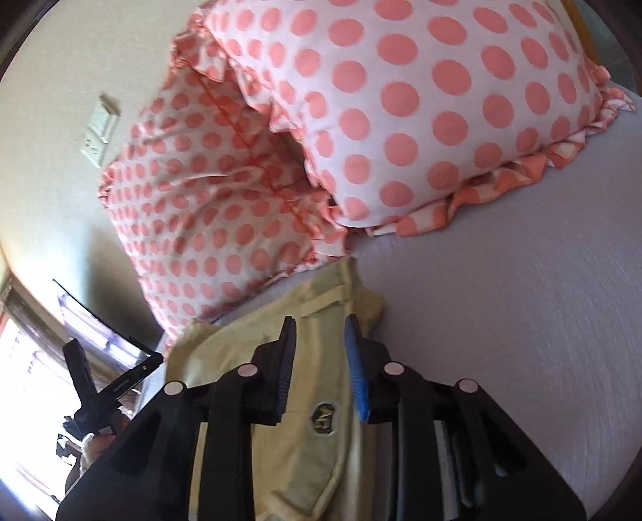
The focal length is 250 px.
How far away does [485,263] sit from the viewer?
0.476 ft

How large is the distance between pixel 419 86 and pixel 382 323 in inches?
6.83

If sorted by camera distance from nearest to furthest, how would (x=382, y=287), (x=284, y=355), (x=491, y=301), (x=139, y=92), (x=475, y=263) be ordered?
(x=284, y=355) < (x=491, y=301) < (x=475, y=263) < (x=382, y=287) < (x=139, y=92)

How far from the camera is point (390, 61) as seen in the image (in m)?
0.124

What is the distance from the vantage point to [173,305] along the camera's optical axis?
1.235 ft

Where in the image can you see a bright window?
(23, 360)

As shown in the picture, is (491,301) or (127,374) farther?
(127,374)

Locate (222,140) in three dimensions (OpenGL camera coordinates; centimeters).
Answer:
(-13.9, 16.9, -30.0)

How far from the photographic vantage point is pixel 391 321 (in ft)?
0.566

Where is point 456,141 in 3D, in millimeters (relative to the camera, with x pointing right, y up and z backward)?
(96, 85, -142)

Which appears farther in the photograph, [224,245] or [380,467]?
[224,245]

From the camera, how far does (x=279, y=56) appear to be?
16.2 cm

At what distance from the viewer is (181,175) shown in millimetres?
311

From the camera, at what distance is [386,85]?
0.447 ft

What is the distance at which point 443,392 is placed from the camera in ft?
0.223

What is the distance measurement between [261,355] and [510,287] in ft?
0.486

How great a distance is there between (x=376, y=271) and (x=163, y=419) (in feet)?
0.631

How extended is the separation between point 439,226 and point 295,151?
25.1cm
